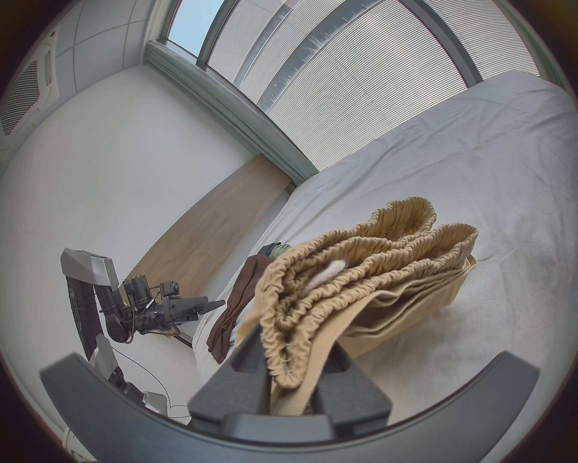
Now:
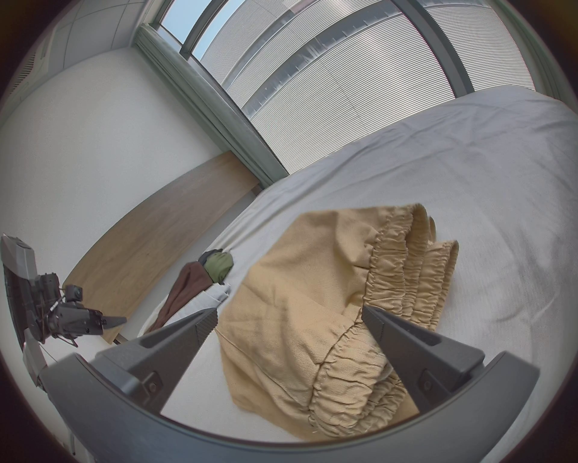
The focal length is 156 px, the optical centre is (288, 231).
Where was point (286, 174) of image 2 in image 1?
[316, 172]
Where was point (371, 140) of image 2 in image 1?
[395, 138]
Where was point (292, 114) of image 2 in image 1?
[317, 115]
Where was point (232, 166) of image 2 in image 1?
[266, 168]
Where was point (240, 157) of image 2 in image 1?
[272, 159]
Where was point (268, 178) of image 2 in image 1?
[300, 177]
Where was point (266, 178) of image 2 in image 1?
[298, 177]
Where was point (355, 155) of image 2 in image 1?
[384, 154]
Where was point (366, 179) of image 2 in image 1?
[398, 179]
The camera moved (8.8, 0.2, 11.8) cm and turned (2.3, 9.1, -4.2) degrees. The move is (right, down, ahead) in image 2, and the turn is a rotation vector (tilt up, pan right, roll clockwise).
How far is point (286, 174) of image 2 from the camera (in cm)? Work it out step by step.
Same point in image 1: (316, 172)
Lens distortion: small
With the camera's turn undone = (316, 172) rotated by (-2.3, -9.1, 4.2) degrees = (295, 181)
Parallax in x = 295 − 286 = 9 px, too small to triangulate
Estimated depth ≈ 120.6 cm
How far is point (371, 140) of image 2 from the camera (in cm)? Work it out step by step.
Same point in image 1: (395, 138)
Lens distortion: too large to triangulate
Estimated depth ≈ 56.9 cm
